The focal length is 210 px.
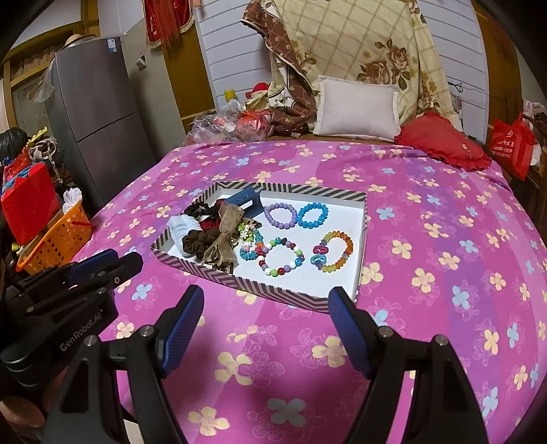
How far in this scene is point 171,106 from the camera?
132.9 centimetres

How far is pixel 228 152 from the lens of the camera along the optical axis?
763 millimetres

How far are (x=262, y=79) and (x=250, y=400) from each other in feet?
4.469

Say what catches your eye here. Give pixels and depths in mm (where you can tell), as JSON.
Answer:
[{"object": "multicolour bead bracelet", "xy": [281, 256]}, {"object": "red cushion", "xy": [444, 139]}, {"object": "striped-rim tray", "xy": [273, 292], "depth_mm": 239}, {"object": "grey fridge", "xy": [98, 113]}, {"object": "orange-rainbow bracelet", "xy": [332, 251]}]

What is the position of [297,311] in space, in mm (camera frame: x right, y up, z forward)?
(42, -95, 242)

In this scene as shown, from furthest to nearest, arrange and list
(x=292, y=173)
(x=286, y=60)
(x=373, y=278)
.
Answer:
(x=286, y=60), (x=292, y=173), (x=373, y=278)

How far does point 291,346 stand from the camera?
20.8 centimetres

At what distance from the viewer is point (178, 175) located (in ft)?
2.248

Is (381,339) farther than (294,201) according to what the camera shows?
No

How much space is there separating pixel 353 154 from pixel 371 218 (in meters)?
0.305

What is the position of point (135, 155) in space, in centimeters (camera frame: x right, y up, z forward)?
(-92.5, 56.6, 122.4)

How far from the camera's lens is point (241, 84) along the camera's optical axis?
1.054m

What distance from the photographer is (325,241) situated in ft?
1.026

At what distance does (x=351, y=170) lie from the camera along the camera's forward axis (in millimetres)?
485

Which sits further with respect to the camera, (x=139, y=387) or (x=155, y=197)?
(x=155, y=197)

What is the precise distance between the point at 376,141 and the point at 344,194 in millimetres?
607

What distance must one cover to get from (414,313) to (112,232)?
0.683m

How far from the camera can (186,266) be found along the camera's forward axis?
0.992ft
